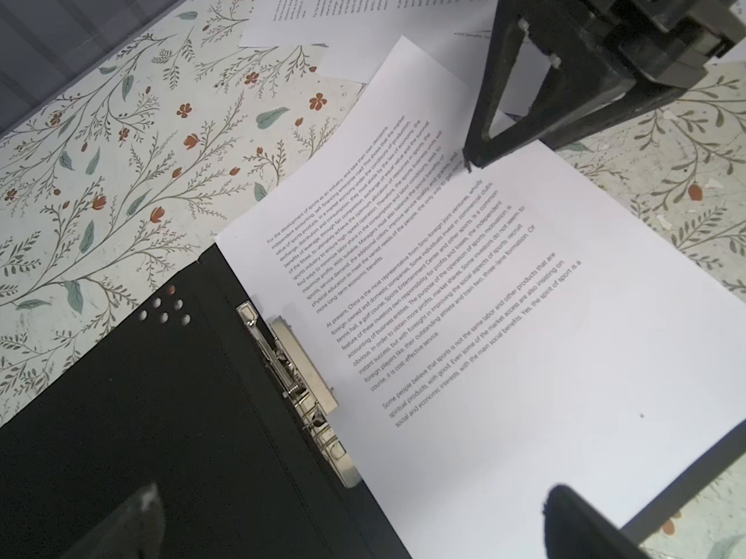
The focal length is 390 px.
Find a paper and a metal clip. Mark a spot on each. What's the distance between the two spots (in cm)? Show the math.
Paper: at (530, 353), depth ≈ 23.2 cm
Metal clip: at (295, 375), depth ≈ 26.2 cm
Difference in the image plane ≈ 14.6 cm
Depth difference = 26.2 − 23.2 = 3.0 cm
Distance = √(difference in the image plane² + depth difference²) = √(14.6² + 3.0²) = 14.9 cm
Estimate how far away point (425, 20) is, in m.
0.338
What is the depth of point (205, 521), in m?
0.250
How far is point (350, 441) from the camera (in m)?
0.242
